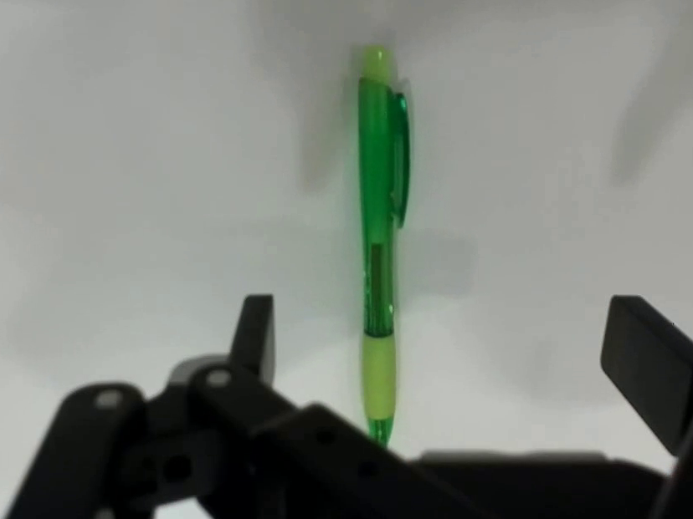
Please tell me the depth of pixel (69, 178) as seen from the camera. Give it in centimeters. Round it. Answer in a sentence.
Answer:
The estimated depth of pixel (69, 178) from the camera is 18 centimeters.
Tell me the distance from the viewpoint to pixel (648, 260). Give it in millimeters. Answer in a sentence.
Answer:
From the viewpoint of this photo, pixel (648, 260) is 204 millimeters away.
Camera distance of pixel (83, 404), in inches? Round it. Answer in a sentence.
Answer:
The camera is separated from pixel (83, 404) by 4 inches.
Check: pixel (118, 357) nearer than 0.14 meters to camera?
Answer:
no
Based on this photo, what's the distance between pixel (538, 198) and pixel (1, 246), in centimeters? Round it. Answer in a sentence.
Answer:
The distance from pixel (538, 198) to pixel (1, 246) is 17 centimeters.
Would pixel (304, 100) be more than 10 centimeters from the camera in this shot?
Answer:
yes
